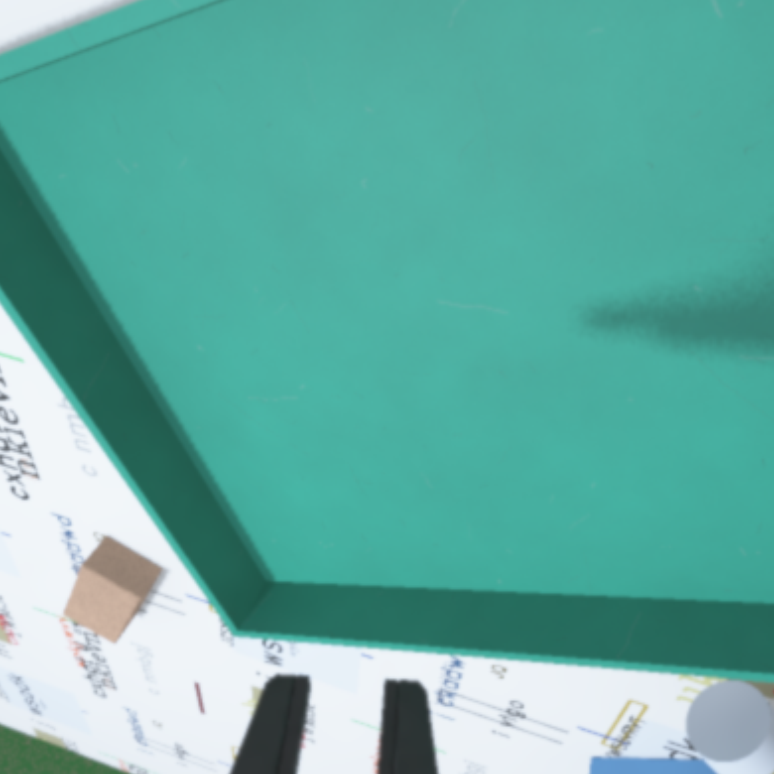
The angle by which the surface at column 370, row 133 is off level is 0 deg.
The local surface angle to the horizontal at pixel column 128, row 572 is 90 deg.
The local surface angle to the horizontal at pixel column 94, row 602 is 0 deg.
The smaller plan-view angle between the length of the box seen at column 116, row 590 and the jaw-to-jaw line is 62 deg.
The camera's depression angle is 49 deg.
